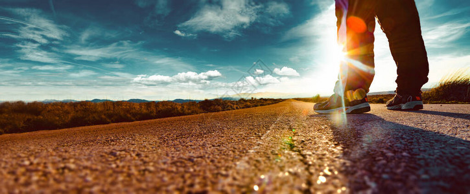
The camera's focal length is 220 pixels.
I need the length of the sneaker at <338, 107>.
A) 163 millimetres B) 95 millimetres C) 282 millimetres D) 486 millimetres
C)
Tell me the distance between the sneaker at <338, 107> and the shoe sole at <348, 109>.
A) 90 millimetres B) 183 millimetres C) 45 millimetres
C)
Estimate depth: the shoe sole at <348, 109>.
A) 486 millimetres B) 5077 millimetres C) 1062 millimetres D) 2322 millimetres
C)
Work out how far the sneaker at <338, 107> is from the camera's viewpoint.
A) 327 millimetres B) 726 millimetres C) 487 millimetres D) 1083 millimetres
D)
